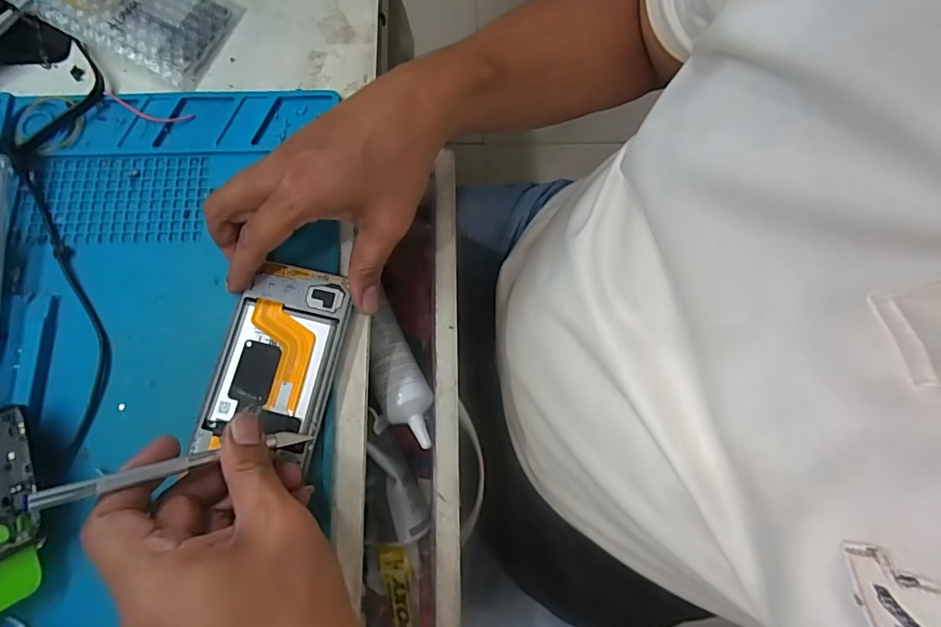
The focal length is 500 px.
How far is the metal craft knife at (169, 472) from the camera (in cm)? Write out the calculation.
Edge pixels: (27, 505), (305, 434)
Real size across the view ≈ 14.9 cm
Size in the image = √((305 - 27)² + (505 - 434)²) = 287 px
Distance = focal length · real size / size in the image = 500 · 14.9 / 287 = 26.0 cm
